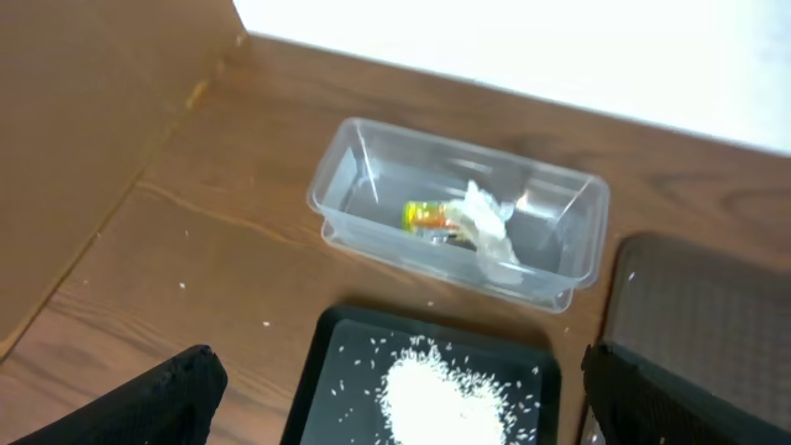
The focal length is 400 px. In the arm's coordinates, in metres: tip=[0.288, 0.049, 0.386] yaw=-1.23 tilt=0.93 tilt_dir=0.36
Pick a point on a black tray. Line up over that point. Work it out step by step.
Black tray: at (323, 422)
Going straight down, the gripper lands at: (405, 414)
Gap right in the picture: about -0.092 m
Gap up in the picture: about -0.009 m
Picture right, in the arm's axes = (cos(yaw), sin(yaw)) = (cos(-1.23), sin(-1.23)) = (0.334, -0.942)
Picture up, in the arm's axes = (-sin(yaw), cos(yaw)) = (0.942, 0.334)
Move = gap right * picture right + gap up * picture up = -0.092 * (0.334, -0.942) + (-0.009) * (0.942, 0.334) = (-0.039, 0.084) m
Goal = tip + move = (0.288, 0.049) + (-0.039, 0.084) = (0.249, 0.133) m
Length of the move = sqrt((-0.039)^2 + 0.084^2) = 0.093 m
Lined up before the move (within 0.02 m)? 0.093 >= 0.02, so no
